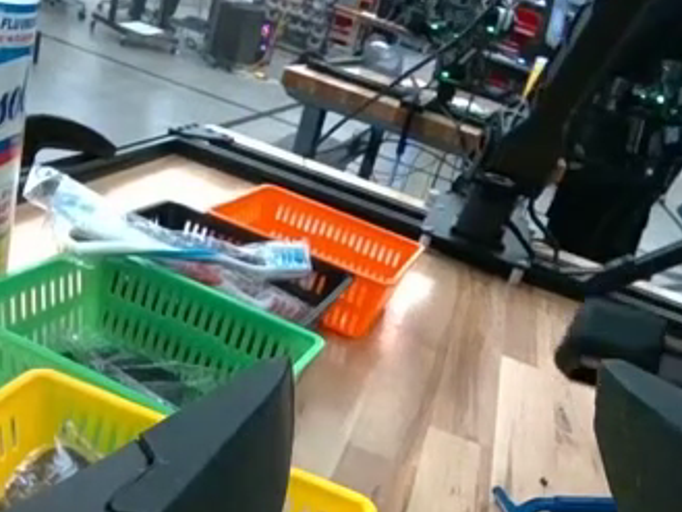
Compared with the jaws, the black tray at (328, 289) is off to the left.
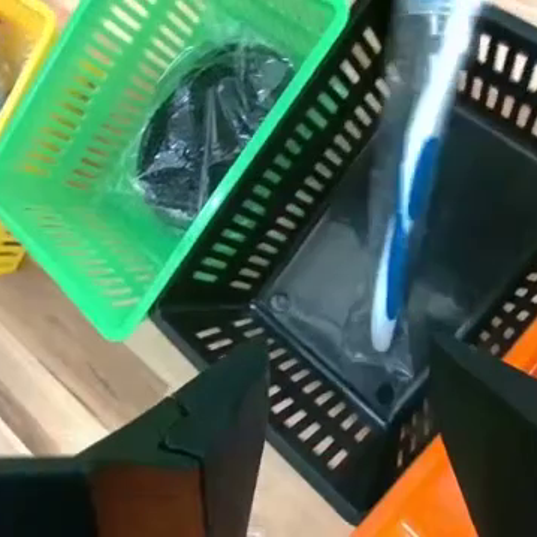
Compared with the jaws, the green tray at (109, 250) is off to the left.
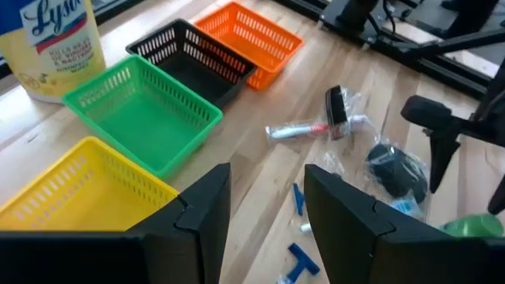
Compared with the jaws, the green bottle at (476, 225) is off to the right.
